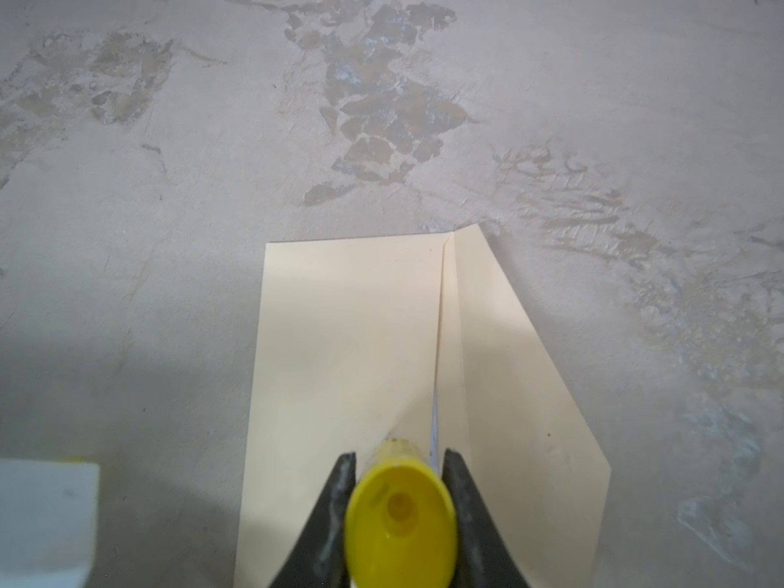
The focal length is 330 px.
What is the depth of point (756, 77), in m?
0.199
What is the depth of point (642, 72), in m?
0.209
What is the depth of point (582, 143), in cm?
19.8
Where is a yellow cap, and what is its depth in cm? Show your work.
Location: (407, 560)
Edges: (346, 513), (454, 513)
Size in the image = 454 − 346 = 108 px
Physical size ≈ 2.2 cm
Depth = focal length × physical size ÷ size in the image = 330 × 2.2 ÷ 108 = 6.7 cm
